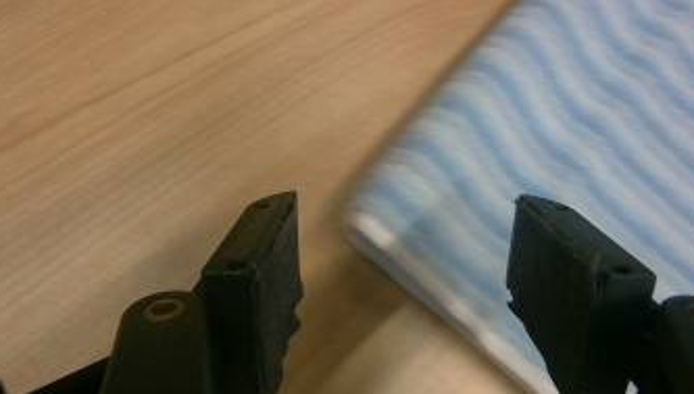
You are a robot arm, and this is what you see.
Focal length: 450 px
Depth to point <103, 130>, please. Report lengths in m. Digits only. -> 0.15
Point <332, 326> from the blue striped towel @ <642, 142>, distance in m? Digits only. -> 0.13
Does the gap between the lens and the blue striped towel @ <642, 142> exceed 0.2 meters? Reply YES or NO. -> NO
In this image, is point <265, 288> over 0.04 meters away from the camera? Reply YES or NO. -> YES
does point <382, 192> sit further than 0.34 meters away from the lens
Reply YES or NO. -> NO
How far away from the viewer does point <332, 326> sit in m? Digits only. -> 0.14
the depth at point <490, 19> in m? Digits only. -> 0.18
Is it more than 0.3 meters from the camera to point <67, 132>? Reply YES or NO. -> NO
